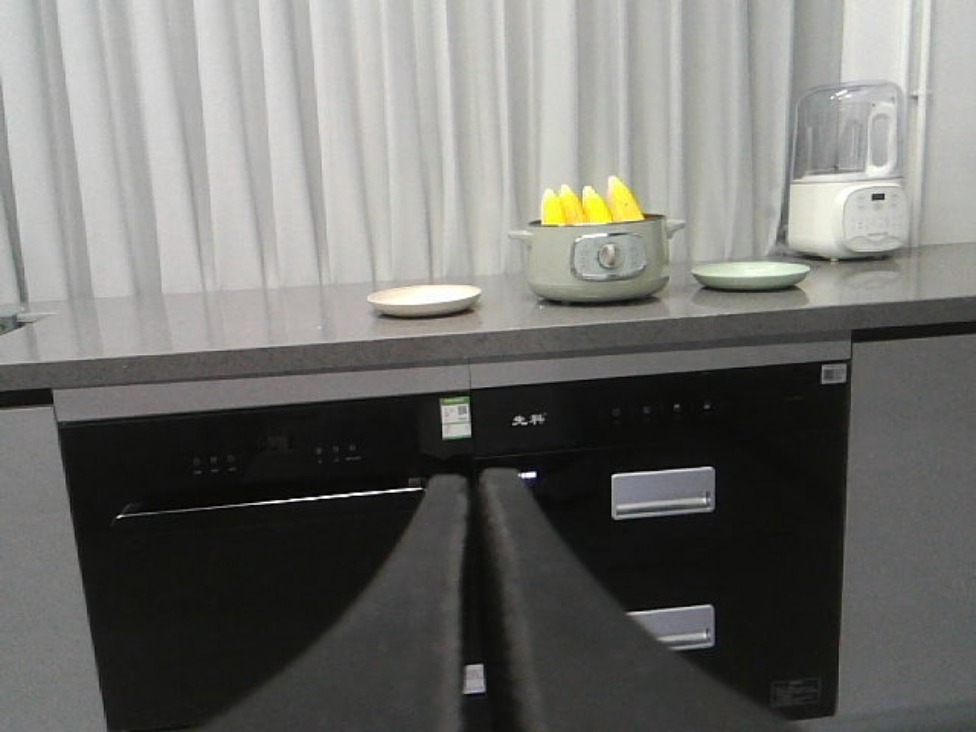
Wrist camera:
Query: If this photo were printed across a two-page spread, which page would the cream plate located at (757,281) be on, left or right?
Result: Right
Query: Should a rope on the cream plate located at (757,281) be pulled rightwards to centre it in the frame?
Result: No
